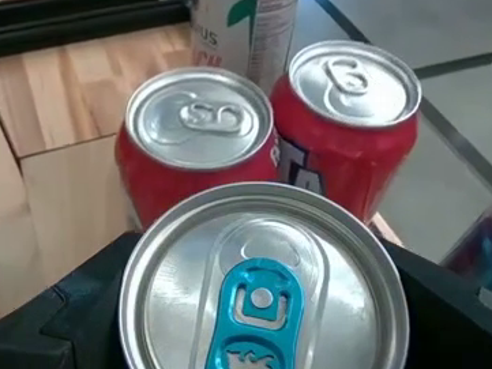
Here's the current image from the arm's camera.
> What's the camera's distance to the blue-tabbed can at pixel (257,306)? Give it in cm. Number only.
7.6
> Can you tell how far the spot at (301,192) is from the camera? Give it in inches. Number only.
3.5
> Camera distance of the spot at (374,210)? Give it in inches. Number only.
8.3
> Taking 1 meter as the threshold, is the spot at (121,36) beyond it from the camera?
no
